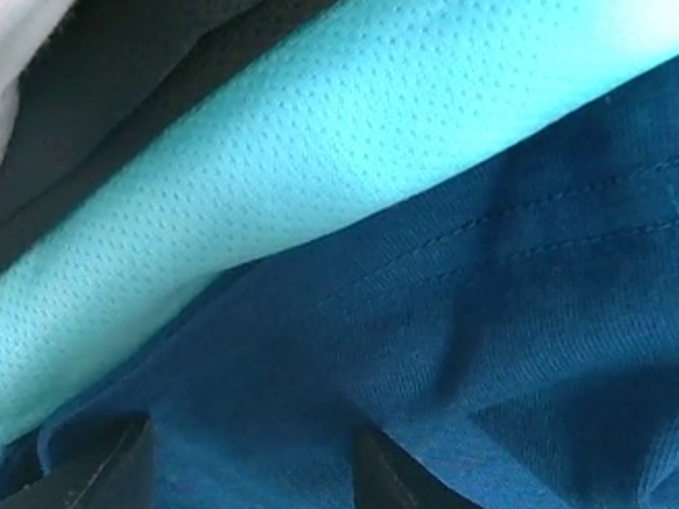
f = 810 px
The camera sees the spot at (x=508, y=325) at a depth of 13.0 cm.
Along the camera's viewing axis, the spot at (x=535, y=414) is 14.2 cm out.
The estimated depth of the spot at (x=247, y=365) from the camera is 13.3 cm.
The nearer to the camera, of the spot at (x=555, y=435) and the spot at (x=100, y=243), is the spot at (x=100, y=243).
